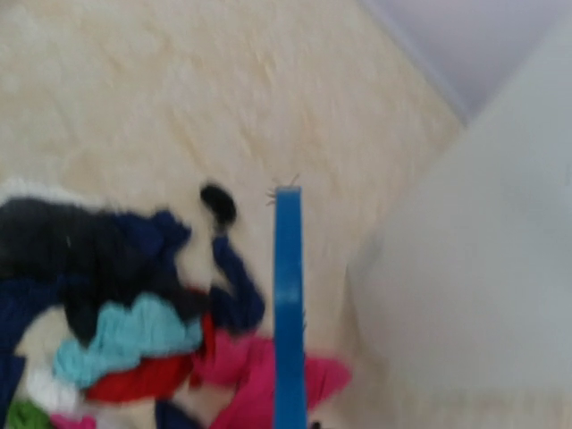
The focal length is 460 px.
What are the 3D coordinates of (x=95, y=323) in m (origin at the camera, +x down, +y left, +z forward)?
(0.059, 0.100, 0.230)

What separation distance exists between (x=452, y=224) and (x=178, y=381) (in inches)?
6.95

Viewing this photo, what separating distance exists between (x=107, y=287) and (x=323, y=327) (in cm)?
15.1

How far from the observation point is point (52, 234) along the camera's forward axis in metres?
0.254

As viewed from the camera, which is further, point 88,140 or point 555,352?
point 88,140

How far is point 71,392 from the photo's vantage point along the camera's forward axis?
8.58 inches

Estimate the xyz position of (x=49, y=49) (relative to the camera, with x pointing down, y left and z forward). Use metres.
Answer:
(-0.133, 0.186, 0.330)

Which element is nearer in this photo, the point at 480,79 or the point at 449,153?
the point at 449,153

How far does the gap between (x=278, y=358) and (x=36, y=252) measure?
19.0 centimetres

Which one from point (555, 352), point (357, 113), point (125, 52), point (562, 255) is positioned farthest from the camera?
point (357, 113)

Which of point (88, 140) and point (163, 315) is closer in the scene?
point (163, 315)

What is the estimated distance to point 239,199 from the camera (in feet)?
1.108

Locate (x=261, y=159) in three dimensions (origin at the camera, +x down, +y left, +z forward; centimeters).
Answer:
(-4.4, 1.6, 36.5)

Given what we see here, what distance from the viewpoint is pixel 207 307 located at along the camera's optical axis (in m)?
0.252

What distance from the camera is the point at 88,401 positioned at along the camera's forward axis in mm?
228

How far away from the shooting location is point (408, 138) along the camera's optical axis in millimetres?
457

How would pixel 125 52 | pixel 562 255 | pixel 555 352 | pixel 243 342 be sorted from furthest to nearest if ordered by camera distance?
pixel 125 52, pixel 243 342, pixel 555 352, pixel 562 255

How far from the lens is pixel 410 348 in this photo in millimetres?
281

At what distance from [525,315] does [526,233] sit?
0.041m

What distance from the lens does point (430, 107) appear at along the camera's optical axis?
19.72 inches

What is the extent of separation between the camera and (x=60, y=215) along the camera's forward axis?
0.264 meters

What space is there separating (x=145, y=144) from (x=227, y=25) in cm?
17.4

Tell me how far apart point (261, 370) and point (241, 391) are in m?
0.016
